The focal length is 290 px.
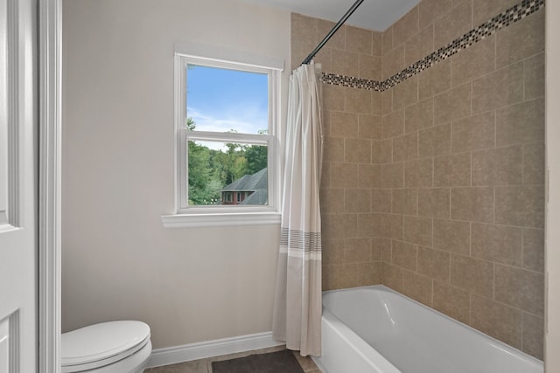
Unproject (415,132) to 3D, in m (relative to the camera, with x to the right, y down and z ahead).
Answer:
(1.00, -0.40, 2.13)

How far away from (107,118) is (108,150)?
0.68 feet

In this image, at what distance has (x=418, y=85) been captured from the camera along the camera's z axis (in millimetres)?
2092

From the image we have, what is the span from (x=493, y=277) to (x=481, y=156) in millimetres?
679

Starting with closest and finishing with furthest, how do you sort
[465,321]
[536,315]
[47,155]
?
[47,155]
[536,315]
[465,321]

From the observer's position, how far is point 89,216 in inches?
71.0

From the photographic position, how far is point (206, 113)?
7.06ft

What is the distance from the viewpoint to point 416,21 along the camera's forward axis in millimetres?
2123

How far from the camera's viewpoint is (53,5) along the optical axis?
0.77 meters

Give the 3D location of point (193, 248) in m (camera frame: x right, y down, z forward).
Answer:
(-0.61, 0.44, 2.02)

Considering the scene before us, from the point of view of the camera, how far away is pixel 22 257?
662mm

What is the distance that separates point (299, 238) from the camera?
200 centimetres

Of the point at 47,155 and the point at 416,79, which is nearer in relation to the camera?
the point at 47,155

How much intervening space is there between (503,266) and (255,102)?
1.92 metres

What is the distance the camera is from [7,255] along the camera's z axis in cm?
60

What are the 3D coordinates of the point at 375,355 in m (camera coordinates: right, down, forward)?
(0.48, 0.86, 1.45)

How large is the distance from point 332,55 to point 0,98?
2192mm

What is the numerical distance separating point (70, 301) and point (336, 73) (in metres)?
2.46

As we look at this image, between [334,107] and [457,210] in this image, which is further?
[334,107]

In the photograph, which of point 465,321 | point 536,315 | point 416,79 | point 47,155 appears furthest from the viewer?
point 416,79

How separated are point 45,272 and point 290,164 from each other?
1.56 meters

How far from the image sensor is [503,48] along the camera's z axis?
5.07 feet
